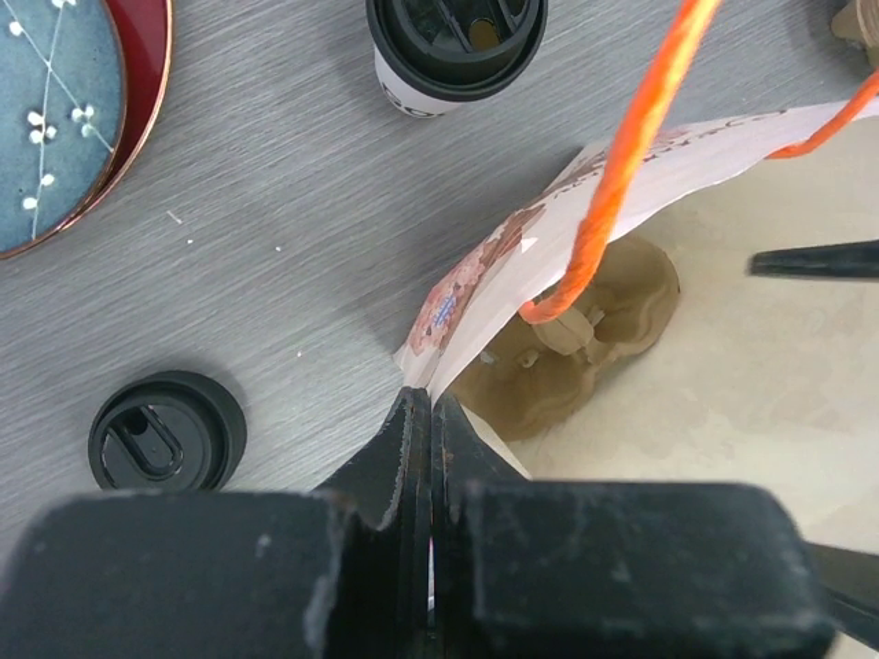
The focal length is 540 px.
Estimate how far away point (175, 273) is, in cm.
35.2
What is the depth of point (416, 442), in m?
0.102
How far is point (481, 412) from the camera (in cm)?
37.9
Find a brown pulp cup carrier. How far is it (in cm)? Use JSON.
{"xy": [536, 374], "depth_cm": 37.2}
